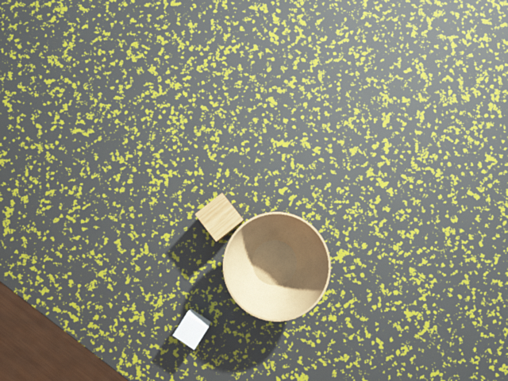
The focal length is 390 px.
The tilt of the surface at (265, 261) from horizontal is 0 degrees.
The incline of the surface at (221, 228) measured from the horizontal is 0 degrees.
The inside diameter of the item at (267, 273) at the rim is 13.4 cm.
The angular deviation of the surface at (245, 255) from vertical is 38 degrees.
